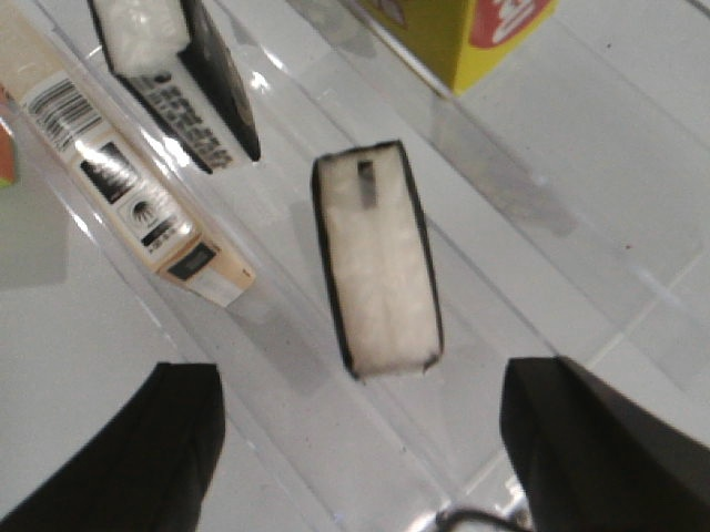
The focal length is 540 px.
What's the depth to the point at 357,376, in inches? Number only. 5.0
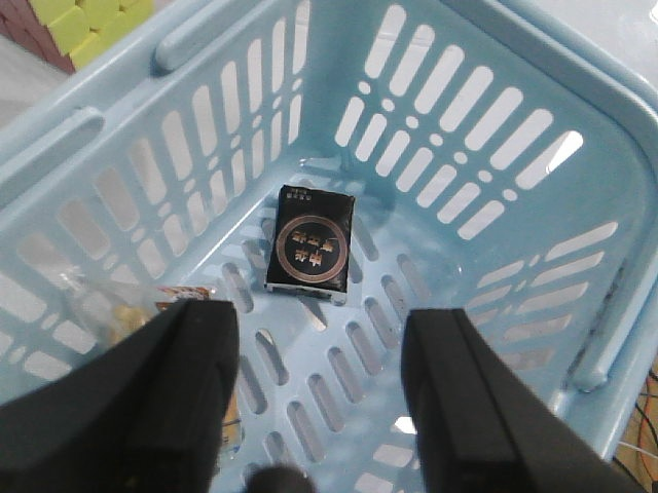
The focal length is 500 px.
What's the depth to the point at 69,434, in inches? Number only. 2.6
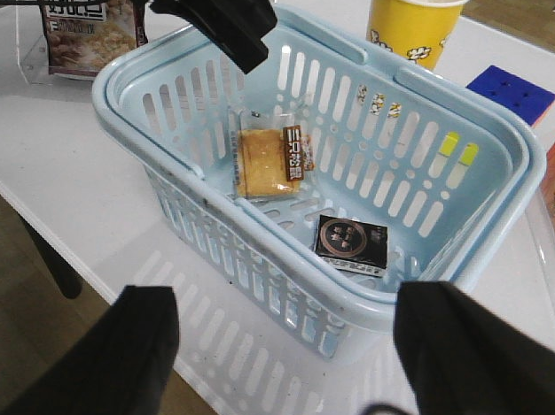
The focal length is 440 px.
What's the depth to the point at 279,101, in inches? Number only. 19.5
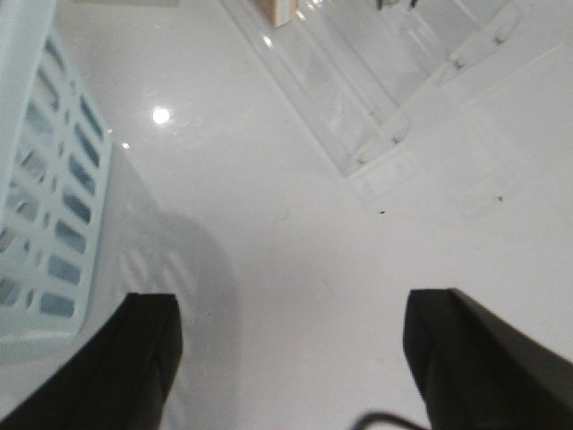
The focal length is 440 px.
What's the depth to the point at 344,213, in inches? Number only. 12.9
